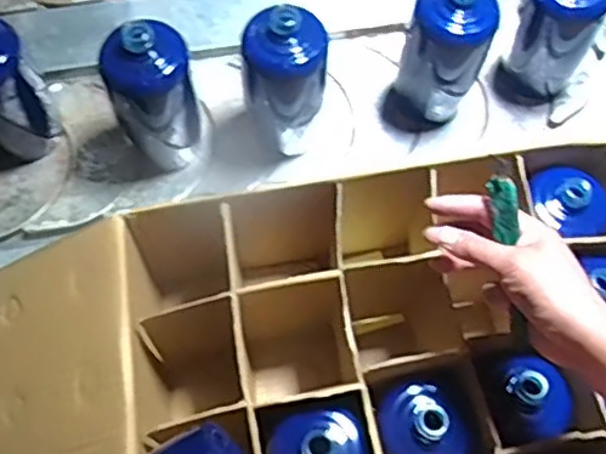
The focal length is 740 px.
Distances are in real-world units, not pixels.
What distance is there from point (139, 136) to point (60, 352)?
0.705 feet

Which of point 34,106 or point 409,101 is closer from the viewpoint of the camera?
point 34,106

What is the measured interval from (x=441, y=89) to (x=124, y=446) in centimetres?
47.0

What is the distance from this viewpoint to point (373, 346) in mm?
795

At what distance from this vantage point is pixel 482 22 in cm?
67.1

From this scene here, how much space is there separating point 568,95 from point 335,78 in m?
0.264

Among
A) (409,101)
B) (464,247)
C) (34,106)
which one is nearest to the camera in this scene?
(464,247)

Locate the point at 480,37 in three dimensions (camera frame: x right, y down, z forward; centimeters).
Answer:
(16.7, -18.0, 67.7)

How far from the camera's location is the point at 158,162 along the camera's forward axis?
750 millimetres

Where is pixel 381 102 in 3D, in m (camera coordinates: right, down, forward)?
(0.088, -0.140, 0.809)

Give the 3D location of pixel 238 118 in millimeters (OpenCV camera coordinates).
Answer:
(-69, -118, 784)

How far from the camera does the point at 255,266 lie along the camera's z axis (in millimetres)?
790

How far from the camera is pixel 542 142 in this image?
32.41 inches

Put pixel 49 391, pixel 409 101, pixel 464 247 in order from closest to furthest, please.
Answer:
pixel 464 247 → pixel 49 391 → pixel 409 101

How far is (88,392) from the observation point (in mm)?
607

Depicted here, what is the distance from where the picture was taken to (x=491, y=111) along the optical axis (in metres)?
0.819

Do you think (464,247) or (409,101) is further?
(409,101)

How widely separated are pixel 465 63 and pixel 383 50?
0.104m

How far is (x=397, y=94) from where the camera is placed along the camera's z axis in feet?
2.621

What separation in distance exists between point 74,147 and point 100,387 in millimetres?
287

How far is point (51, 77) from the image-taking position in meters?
0.806

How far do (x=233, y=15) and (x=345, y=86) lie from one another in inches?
5.97
